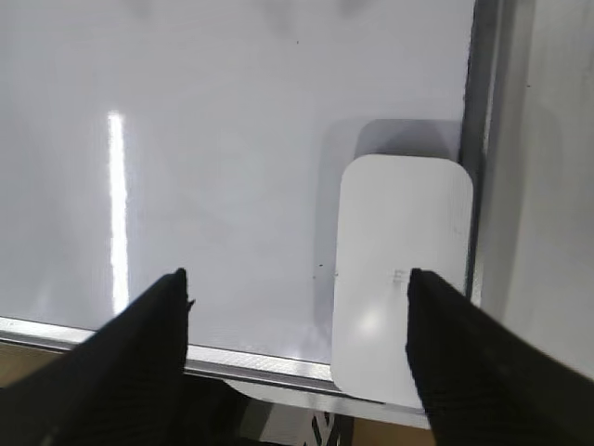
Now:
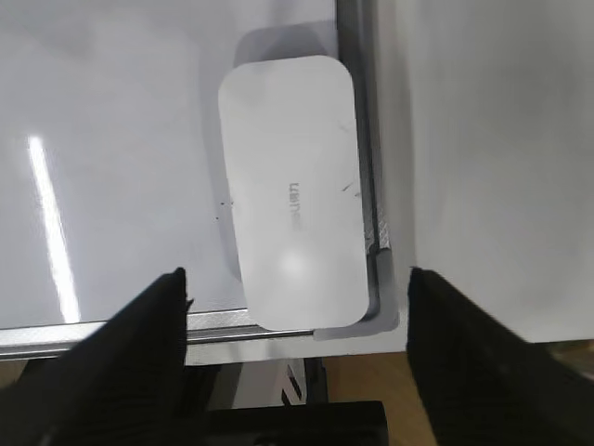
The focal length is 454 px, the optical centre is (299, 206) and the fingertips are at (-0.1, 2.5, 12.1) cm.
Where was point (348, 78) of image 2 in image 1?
[468, 187]
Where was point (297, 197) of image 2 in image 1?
[399, 283]
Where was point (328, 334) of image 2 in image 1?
[400, 409]
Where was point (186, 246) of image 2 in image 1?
[280, 296]
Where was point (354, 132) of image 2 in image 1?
[466, 237]
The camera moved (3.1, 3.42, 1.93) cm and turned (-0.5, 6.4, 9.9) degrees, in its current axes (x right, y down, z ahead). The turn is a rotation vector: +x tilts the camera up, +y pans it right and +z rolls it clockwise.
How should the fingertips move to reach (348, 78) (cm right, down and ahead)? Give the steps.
In image 1: (468, 187)
Lens distortion: small
With the camera's turn undone = (468, 187) rotated by (0.5, -6.4, -9.9) degrees = (407, 160)
Shift in y = 160 - 78 = 82 px
Pixels from centre = 160 - 206 = -46 px
Depth = (focal length · move down - pixels from centre · move ahead) / shift = (454 · 3.42 - (-46) · 1.93) / 82 = (1552.68 - (-88.78)) / 82 = 1641.46 / 82 = 20.0 cm
Right of the camera = (x - centre x) · depth / focal length = (348 - 299) · 20.0 / 454 = 2.2 cm
Down from the camera = (y - centre y) · depth / focal length = (78 - 206) · 20.0 / 454 = -5.6 cm
From the fingertips = (right, down, depth) - fingertips = (2.2, -5.6, 20.0) - (-0.1, 2.5, 12.1) = (2.3, -8.1, 7.9) cm
If I closed now, would that point be between the fingertips? no
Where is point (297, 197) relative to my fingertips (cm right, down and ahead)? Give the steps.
In image 1: (399, 283)
Lens distortion: small
With the camera's turn undone = (399, 283) rotated by (0.5, -6.4, -9.9) degrees = (358, 264)
Shift in y = 264 - 197 = 67 px
Pixels from centre = 264 - 206 = 58 px
Depth = (focal length · move down - pixels from centre · move ahead) / shift = (454 · 3.42 - 58 · 1.93) / 67 = (1552.68 - 111.94) / 67 = 1440.74 / 67 = 21.5 cm
Right of the camera = (x - centre x) · depth / focal length = (297 - 299) · 21.5 / 454 = -0.1 cm
Down from the camera = (y - centre y) · depth / focal length = (197 - 206) · 21.5 / 454 = -0.4 cm
From the fingertips = (right, down, depth) - fingertips = (-0.1, -0.4, 21.5) - (-0.1, 2.5, 12.1) = (0.0, -2.9, 9.4) cm
If I closed now, would that point be between the fingertips? no
